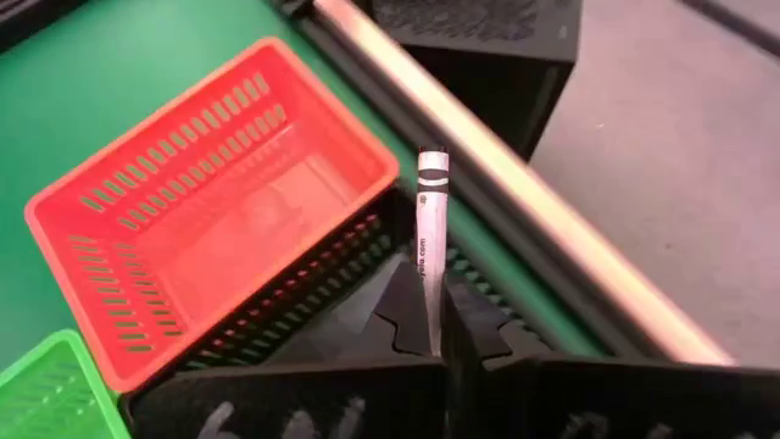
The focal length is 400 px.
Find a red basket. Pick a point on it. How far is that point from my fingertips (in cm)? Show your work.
Where the fingertips would meet: pixel (432, 288), depth ≈ 10.9 cm
Red basket: pixel (183, 217), depth ≈ 24.5 cm
Ahead = object depth - fingertip depth = 24.5 - 10.9 = 13.6 cm
Right of the fingertips ≈ -14.3 cm
Down from the fingertips ≈ -2.1 cm
Straight-line distance = √(ahead² + right² + down²) = √(13.6² + (-14.3)² + (-2.1)²) = 19.8 cm
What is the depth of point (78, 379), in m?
0.191
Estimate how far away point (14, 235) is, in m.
0.257
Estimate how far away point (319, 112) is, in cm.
21.4
